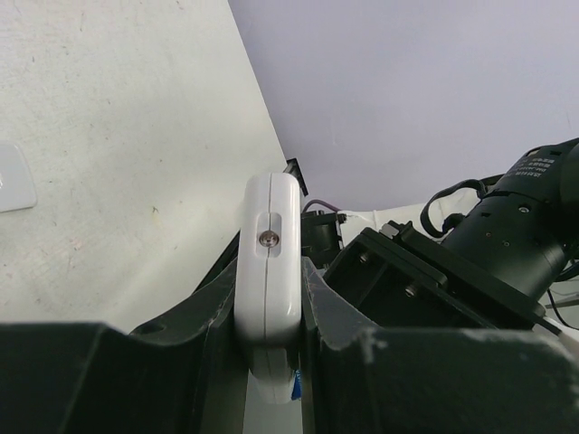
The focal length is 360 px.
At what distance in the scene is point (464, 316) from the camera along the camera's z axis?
0.497 ft

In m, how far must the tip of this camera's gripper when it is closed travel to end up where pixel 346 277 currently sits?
0.054

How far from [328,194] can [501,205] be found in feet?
2.092

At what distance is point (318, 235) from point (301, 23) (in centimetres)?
42.9

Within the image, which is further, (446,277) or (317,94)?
(317,94)

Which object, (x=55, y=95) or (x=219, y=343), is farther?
(x=55, y=95)

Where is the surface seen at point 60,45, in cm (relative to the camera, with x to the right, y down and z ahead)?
(-20.1, -15.5, 31.0)

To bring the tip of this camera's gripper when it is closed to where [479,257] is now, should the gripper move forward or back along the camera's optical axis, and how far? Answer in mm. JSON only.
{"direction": "forward", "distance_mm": 30}

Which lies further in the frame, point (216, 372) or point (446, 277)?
point (446, 277)

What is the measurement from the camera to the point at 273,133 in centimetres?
73.5

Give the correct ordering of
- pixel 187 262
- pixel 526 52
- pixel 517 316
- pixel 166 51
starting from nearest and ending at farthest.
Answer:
pixel 517 316, pixel 187 262, pixel 166 51, pixel 526 52

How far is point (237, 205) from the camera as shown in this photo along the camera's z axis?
547 millimetres

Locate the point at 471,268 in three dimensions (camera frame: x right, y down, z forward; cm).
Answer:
(8.7, 2.3, 16.6)

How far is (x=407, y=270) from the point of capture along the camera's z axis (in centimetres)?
16.7

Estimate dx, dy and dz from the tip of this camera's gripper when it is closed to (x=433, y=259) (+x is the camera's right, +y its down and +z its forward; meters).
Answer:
(0.076, 0.001, 0.024)

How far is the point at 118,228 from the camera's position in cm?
33.4

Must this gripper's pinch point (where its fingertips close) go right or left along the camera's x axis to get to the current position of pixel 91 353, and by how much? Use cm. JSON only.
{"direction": "left", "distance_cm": 1.6}

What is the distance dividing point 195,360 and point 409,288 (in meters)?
0.130

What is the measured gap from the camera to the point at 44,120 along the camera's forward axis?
0.285 meters

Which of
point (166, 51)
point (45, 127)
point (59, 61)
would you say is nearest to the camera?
point (45, 127)

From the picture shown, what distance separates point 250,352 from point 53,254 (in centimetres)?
25.1

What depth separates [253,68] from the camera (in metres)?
0.720

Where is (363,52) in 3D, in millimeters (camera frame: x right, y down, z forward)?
(141, -314, 659)

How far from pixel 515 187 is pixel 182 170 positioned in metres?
0.354

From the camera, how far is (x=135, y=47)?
0.397 meters

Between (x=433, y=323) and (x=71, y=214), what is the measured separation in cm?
28.4

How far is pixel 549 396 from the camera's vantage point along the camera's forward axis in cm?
3.0
